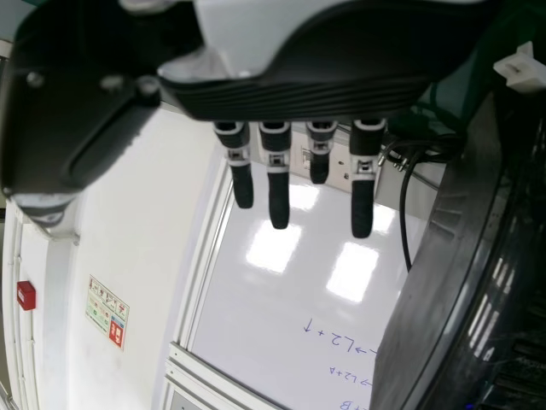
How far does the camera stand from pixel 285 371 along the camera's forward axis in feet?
0.680

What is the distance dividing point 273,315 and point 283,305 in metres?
0.011

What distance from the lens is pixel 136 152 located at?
245 millimetres

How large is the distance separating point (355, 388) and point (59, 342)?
0.296 m

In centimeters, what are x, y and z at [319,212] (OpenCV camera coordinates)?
(1.7, 0.4, 19.6)

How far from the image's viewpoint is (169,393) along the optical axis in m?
0.240

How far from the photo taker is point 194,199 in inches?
8.97

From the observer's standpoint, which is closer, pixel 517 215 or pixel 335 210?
pixel 517 215

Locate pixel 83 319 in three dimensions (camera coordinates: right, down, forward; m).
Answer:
(-0.210, 0.115, 0.274)

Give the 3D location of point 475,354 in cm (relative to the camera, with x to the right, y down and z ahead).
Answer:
(3.4, 2.7, 5.0)

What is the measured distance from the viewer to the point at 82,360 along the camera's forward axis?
28.0 centimetres

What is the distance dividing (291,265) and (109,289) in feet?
0.581

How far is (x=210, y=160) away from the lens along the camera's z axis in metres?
0.223

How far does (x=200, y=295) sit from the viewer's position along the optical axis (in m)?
0.228

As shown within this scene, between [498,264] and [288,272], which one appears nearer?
[498,264]

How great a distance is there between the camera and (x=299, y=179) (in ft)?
0.656

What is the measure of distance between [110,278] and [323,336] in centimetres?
19.4

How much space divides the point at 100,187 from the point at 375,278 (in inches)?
9.51

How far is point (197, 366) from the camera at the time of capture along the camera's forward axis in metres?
0.229

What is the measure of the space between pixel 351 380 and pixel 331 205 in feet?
0.381

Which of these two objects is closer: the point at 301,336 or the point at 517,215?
the point at 517,215
